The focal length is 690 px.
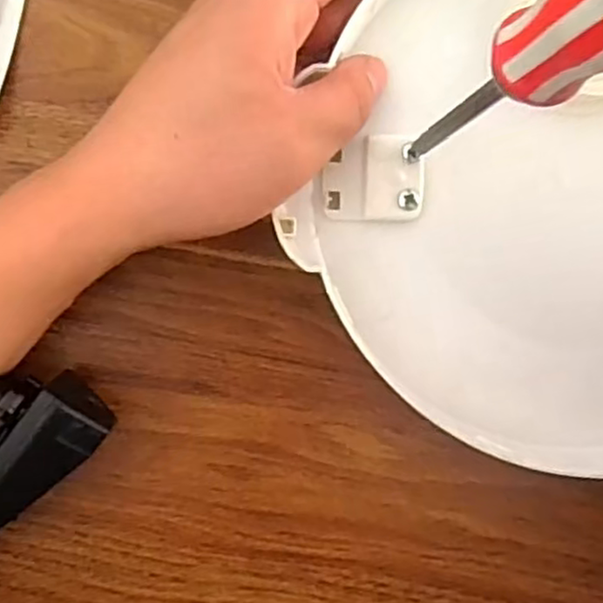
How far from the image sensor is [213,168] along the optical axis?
0.705 feet

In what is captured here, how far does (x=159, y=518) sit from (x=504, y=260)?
17.3cm

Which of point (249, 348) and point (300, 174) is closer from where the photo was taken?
point (300, 174)

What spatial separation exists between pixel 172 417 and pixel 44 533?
72 millimetres

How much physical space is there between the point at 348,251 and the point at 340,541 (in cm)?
12.4

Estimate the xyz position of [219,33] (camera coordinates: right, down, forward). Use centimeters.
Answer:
(-2.6, -8.4, 21.2)

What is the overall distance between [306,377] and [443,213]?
8.7 cm

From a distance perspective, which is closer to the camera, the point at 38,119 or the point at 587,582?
the point at 38,119

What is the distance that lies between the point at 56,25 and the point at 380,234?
15.9 cm

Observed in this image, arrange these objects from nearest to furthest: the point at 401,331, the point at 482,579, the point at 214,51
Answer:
the point at 214,51, the point at 401,331, the point at 482,579

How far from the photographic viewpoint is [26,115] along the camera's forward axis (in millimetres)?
275

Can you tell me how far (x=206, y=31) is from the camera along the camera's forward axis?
0.215 meters

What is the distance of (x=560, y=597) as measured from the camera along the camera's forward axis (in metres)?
0.313

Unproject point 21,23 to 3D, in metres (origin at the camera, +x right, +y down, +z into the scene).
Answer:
(-0.115, -0.114, 0.272)

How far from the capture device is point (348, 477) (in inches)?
11.74

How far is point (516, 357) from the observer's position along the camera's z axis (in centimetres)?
27.4

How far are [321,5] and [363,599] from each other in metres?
0.237

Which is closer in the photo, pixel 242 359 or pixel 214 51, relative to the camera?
pixel 214 51

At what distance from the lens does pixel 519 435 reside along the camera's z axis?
0.274 meters

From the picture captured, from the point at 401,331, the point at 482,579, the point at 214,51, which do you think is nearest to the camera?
the point at 214,51

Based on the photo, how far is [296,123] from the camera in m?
0.219

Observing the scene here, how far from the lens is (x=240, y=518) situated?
293mm

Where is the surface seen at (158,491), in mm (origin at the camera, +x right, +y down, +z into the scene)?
(-60, 80, 288)
